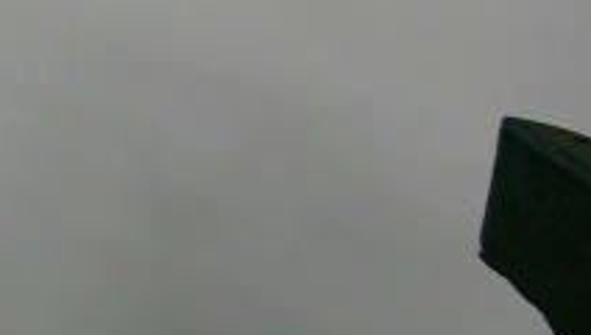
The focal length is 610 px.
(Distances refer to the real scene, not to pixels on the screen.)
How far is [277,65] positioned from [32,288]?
104mm

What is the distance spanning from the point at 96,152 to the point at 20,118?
2.2 centimetres

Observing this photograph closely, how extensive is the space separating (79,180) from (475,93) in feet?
0.468

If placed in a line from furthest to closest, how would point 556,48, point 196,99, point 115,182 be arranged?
point 556,48 → point 196,99 → point 115,182

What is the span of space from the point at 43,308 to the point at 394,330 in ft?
0.287

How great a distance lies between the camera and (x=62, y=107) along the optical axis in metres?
0.159

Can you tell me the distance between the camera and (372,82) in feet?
0.687

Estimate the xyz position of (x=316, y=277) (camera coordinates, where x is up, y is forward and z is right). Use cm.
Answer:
(-2.8, 16.4, 0.4)

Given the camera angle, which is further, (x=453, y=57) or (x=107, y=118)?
(x=453, y=57)

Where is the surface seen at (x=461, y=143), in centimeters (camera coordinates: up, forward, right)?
(0.8, 21.0, 5.3)

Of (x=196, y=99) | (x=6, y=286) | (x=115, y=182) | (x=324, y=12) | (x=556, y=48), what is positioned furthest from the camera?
(x=556, y=48)

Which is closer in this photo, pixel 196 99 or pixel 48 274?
pixel 48 274

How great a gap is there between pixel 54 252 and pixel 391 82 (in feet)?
0.414

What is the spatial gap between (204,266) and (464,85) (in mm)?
122

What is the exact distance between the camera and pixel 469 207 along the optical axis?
0.197 metres

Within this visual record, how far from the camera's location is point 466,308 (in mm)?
177

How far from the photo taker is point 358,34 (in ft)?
0.723

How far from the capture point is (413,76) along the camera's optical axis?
0.219 meters

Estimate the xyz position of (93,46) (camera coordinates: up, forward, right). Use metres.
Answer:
(0.036, 0.173, -0.061)

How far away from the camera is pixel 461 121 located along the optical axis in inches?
8.50

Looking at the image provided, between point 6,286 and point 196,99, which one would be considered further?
point 196,99

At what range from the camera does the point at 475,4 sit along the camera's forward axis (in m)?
0.256

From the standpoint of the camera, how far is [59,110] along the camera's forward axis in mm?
158
